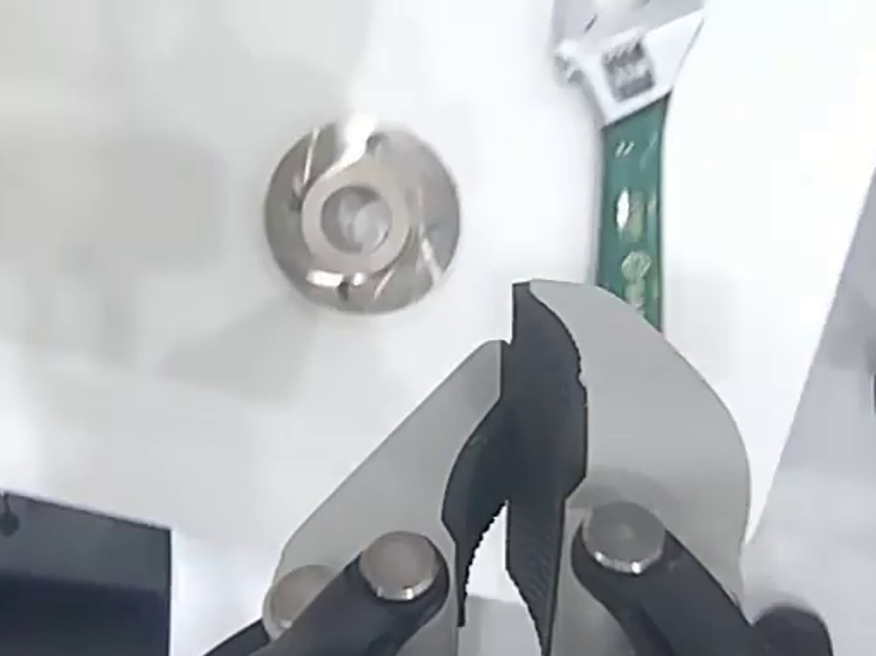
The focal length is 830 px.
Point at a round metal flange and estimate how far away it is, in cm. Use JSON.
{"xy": [358, 206], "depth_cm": 23.3}
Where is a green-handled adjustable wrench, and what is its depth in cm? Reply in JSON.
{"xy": [632, 55], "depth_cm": 23.5}
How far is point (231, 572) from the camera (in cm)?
57.7
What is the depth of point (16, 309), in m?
0.252
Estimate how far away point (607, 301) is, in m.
0.119
